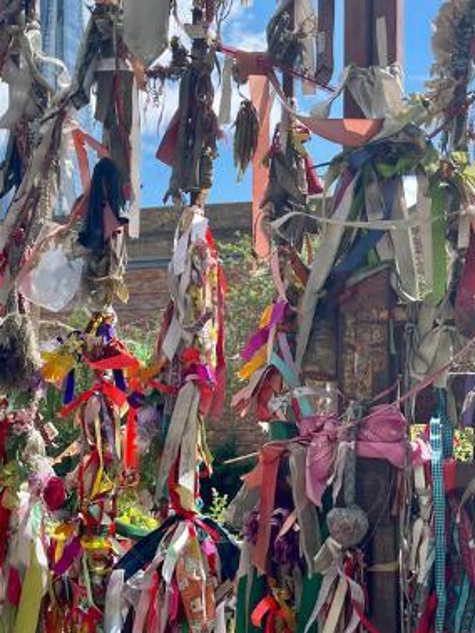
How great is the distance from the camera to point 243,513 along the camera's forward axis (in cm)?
184

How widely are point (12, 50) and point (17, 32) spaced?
0.03 metres

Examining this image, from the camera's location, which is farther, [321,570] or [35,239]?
[35,239]

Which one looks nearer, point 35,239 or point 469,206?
point 469,206

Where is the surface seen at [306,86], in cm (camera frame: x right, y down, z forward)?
(12, -39, 197)

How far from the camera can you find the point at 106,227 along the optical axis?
2050 millimetres

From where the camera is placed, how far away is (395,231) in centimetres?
178

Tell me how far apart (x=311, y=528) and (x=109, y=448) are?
461 millimetres

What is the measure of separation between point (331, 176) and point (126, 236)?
0.45 meters

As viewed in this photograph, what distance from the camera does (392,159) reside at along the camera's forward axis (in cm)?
181

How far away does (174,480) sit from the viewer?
6.29 feet

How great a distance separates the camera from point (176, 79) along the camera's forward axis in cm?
214

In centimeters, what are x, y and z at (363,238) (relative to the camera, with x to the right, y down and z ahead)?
(20, -12, 182)

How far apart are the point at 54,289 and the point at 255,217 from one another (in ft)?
1.25

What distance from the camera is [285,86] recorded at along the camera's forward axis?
78.9 inches

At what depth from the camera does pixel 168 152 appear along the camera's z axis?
2089 mm

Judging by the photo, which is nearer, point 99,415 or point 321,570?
point 321,570

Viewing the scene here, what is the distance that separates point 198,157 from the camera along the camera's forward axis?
2.06 metres

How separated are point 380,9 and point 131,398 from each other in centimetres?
76

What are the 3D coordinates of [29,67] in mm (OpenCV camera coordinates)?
(-390, -464, 2188)

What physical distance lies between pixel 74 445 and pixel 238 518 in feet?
1.35
